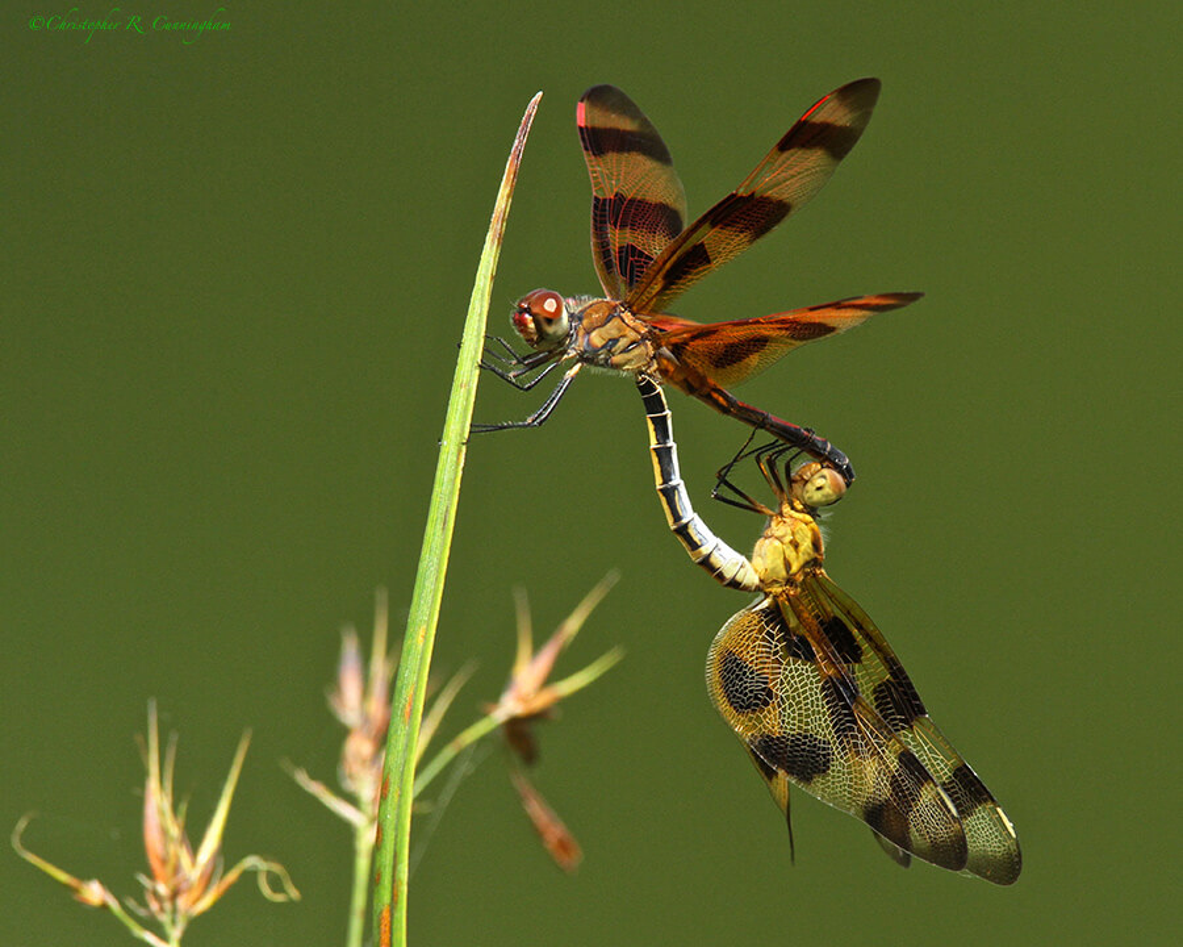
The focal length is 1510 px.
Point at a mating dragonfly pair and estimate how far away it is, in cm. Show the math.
Position in the image: (802, 618)
Edge pixels: (605, 86), (907, 862)
Apparent span = sqrt((907 - 605)**2 + (862 - 86)**2) = 833 px
Actual span ~ 7.3 cm
Depth = focal length * actual span / apparent span = 1510 * 7.3 / 833 = 13.2 cm
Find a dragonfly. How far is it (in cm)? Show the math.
Position in the image: (828, 676)
Edge pixels: (639, 384), (994, 881)
Apparent span = sqrt((994 - 639)**2 + (881 - 384)**2) = 611 px
Actual span ~ 5.4 cm
Depth = focal length * actual span / apparent span = 1510 * 5.4 / 611 = 13.3 cm
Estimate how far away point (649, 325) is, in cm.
12.7
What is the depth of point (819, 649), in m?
0.136
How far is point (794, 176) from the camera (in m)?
0.125
